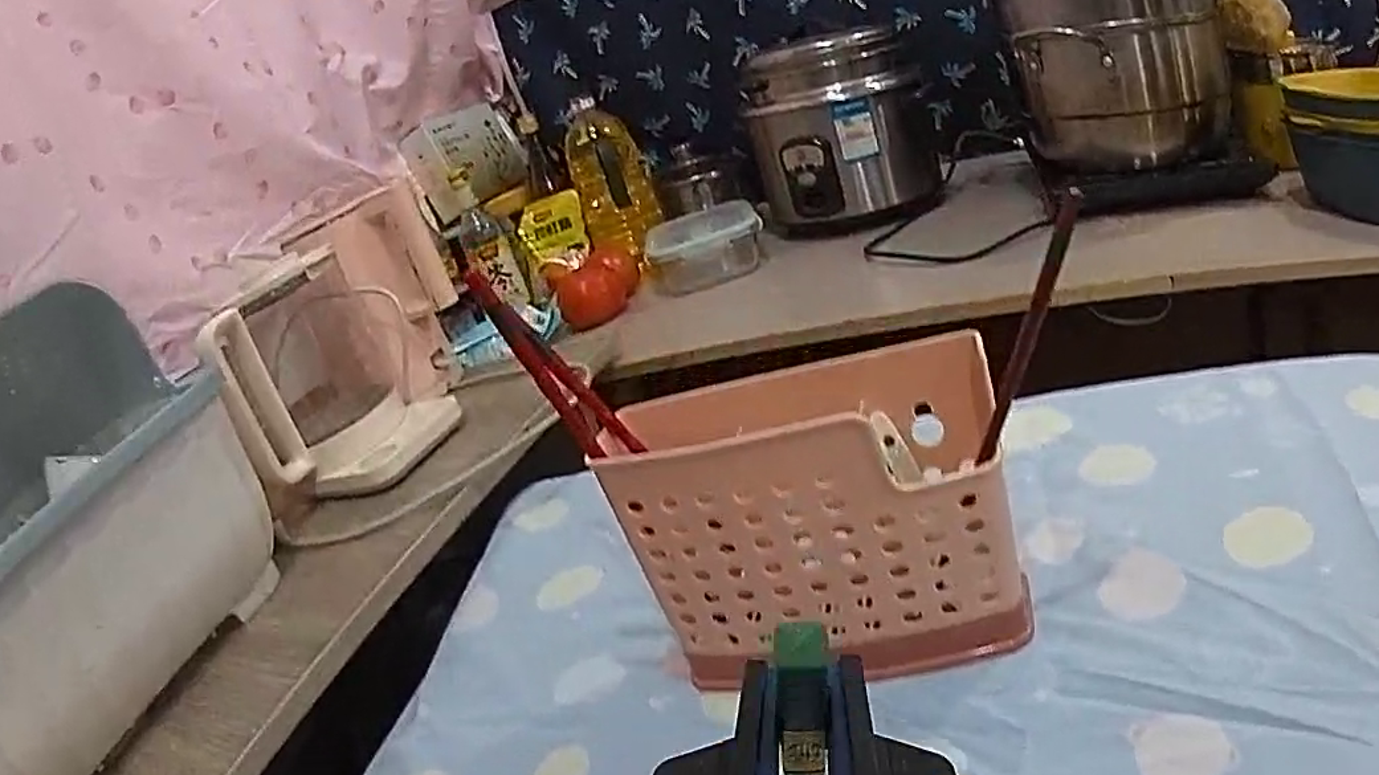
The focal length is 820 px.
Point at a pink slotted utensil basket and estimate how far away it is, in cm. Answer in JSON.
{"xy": [759, 506], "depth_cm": 36.7}
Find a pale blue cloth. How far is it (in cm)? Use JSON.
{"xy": [1318, 668], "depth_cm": 31.7}
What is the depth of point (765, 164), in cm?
103.6
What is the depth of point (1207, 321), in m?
0.80
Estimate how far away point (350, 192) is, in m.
0.96
